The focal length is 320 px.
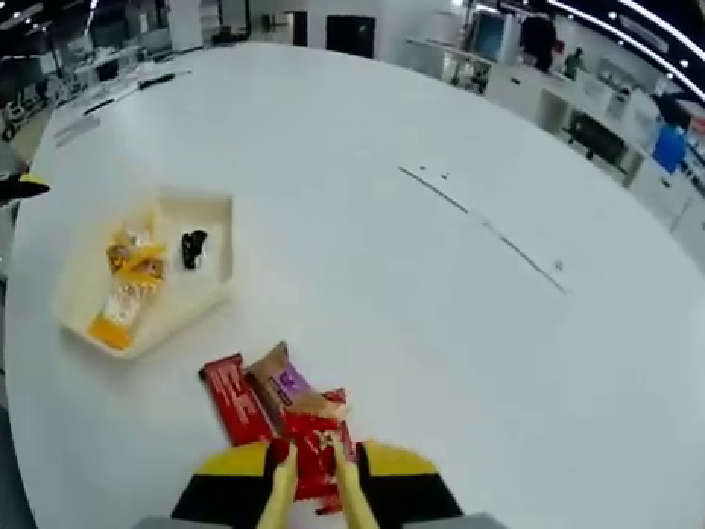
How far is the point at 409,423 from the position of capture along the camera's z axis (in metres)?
0.211

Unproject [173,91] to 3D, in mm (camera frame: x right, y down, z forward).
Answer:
(-510, -542, 753)

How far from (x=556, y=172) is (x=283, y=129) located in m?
0.543

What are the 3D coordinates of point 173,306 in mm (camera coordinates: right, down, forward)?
(-159, 34, 253)

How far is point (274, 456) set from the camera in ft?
0.291

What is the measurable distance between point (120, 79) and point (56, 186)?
989 mm

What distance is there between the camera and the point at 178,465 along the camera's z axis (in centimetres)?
16.7

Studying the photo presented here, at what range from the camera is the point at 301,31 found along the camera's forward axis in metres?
2.838

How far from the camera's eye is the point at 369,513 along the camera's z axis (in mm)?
60

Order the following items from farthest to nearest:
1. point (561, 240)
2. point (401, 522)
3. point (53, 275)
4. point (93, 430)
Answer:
1. point (561, 240)
2. point (53, 275)
3. point (93, 430)
4. point (401, 522)

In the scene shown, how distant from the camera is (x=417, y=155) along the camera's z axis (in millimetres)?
486

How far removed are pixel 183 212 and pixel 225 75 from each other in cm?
79.5

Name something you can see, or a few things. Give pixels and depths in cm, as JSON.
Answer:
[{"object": "cream hexagonal tray", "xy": [79, 297], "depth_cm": 23.9}, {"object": "round white table", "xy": [477, 327], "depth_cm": 27.4}, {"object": "red snack packet", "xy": [315, 464], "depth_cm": 10.5}]

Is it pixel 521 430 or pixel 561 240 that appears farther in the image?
pixel 561 240

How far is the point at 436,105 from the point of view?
2.308 ft

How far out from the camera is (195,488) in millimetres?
63

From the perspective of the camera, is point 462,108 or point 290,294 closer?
point 290,294

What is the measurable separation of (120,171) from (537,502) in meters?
0.693
